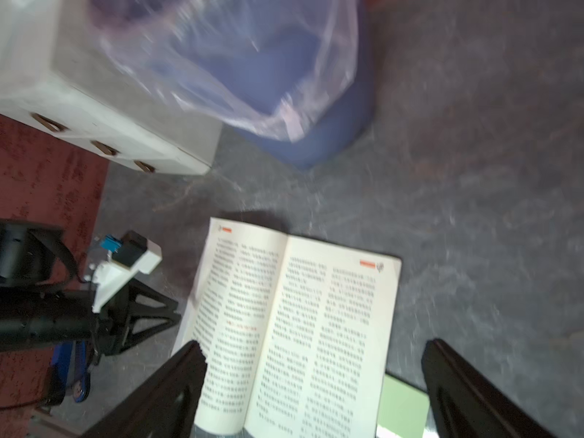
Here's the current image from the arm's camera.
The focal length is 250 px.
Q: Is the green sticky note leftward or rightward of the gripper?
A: right
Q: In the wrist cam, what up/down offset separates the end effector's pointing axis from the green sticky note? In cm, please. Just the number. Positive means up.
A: -22.7
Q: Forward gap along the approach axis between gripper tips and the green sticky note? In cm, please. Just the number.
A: 10.4
